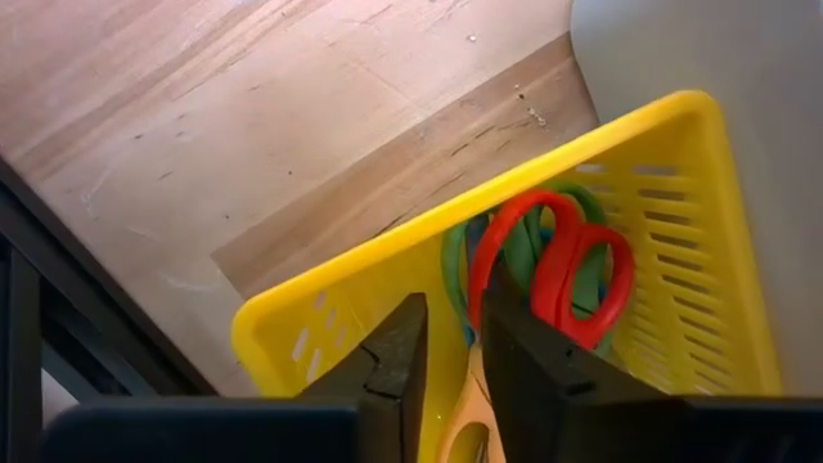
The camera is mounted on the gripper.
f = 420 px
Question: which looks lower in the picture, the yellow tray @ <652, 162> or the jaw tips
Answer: the jaw tips

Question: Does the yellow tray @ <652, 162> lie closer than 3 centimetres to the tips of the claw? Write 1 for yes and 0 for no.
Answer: 0

